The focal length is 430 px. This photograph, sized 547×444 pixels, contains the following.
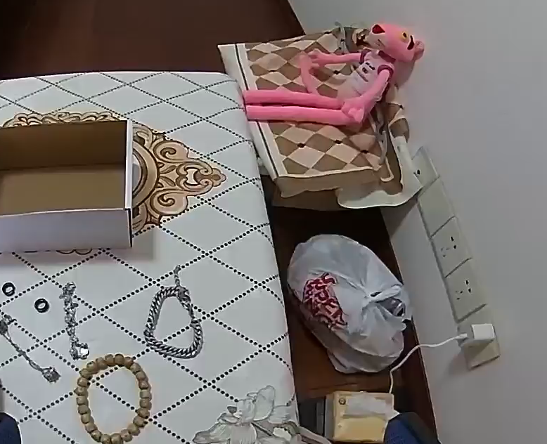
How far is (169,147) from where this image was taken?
0.52m

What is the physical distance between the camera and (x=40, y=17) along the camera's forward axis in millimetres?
1384

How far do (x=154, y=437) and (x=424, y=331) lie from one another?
0.68 meters

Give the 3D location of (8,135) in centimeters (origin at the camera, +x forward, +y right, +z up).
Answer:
(41.0, -28.6, 10.7)

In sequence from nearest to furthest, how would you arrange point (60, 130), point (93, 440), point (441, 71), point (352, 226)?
point (93, 440)
point (60, 130)
point (441, 71)
point (352, 226)

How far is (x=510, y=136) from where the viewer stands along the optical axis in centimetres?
63.5

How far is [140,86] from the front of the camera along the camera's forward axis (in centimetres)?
57.8

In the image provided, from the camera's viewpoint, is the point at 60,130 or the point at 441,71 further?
the point at 441,71

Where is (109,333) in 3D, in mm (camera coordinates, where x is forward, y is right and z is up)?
(378, -154, -104)

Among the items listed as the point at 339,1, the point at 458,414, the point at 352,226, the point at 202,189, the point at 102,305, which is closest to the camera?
the point at 102,305

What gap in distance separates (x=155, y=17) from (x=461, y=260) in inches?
53.89

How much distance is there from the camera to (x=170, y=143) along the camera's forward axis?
527mm

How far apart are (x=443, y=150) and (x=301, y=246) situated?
36.6 cm

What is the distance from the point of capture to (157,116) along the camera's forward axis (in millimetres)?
549

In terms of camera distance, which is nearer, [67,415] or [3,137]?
[67,415]

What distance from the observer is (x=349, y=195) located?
0.90 metres

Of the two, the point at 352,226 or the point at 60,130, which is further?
the point at 352,226

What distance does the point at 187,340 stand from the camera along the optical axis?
1.295 feet

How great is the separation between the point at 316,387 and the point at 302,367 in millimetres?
52

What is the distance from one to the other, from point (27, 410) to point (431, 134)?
83.9cm

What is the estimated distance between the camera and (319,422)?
790 millimetres

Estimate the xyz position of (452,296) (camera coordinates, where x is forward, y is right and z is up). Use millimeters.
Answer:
(779, 349, -129)

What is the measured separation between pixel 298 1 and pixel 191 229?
4.453 feet
